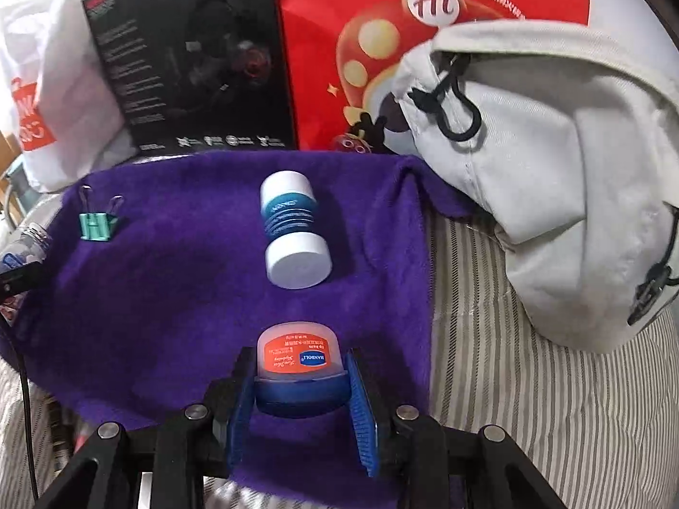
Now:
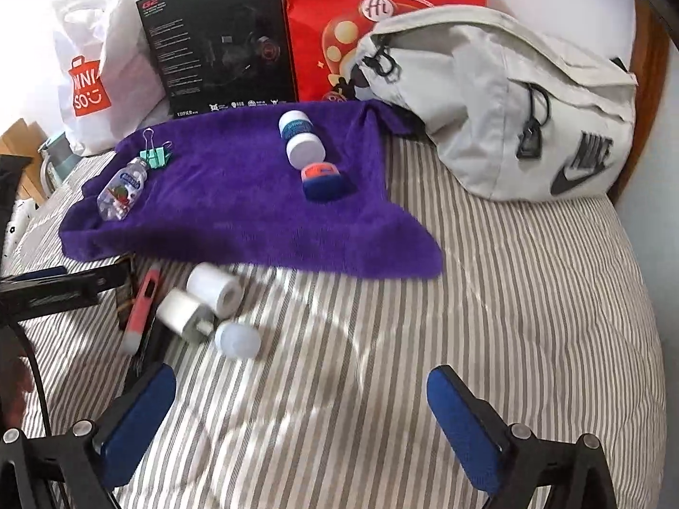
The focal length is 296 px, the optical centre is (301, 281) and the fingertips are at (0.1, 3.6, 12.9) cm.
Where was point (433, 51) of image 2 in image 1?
[541, 102]
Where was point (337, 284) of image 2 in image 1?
out of view
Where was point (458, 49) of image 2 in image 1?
[597, 117]
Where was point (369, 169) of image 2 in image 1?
[404, 308]
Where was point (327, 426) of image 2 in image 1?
out of view
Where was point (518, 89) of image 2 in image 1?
[666, 218]
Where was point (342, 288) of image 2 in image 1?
out of view
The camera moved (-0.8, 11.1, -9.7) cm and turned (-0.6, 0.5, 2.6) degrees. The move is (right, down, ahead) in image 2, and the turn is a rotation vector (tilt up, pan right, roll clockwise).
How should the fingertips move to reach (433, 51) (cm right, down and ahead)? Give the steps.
Match in image 1: (541, 102)
Lens distortion: too large to triangulate
Estimated depth ~ 18.1 cm
Right of the camera ~ 11.6 cm
Down from the camera ~ -20.1 cm
Offset = (right, down, depth) - fingertips = (11.6, -20.1, 18.1) - (0.1, 3.6, 12.9) = (11.5, -23.7, 5.2) cm
Is that point where the fingertips would close? no
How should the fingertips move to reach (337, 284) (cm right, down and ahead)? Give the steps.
Match in image 1: out of view, so can't triangulate
Estimated depth ~ 20.8 cm
Right of the camera = (x - centre x) * depth / focal length = (337 - 301) * 20.8 / 296 = 2.5 cm
Down from the camera = (y - centre y) * depth / focal length = (284 - 281) * 20.8 / 296 = 0.2 cm
Offset = (right, down, depth) - fingertips = (2.5, 0.2, 20.8) - (0.1, 3.6, 12.9) = (2.4, -3.4, 7.9) cm
Is that point where the fingertips would close? no
